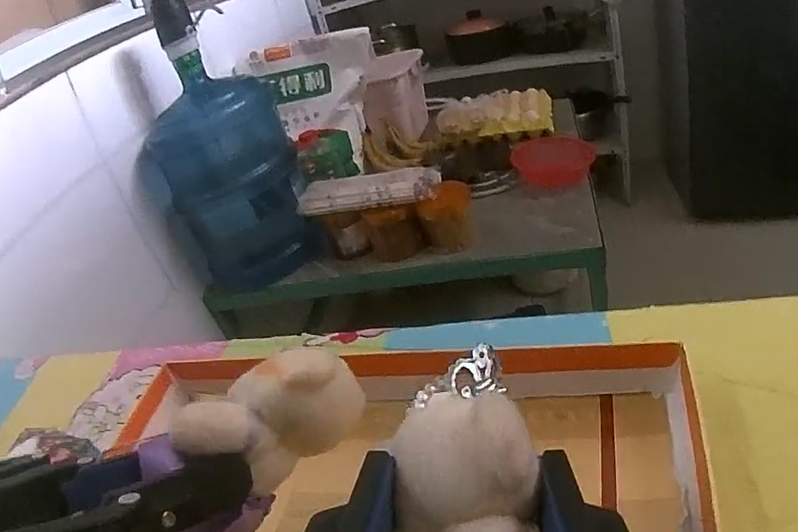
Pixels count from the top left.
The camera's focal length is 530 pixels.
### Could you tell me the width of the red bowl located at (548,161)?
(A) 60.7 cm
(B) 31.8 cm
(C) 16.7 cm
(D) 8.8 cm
C

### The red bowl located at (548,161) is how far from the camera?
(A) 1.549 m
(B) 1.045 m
B

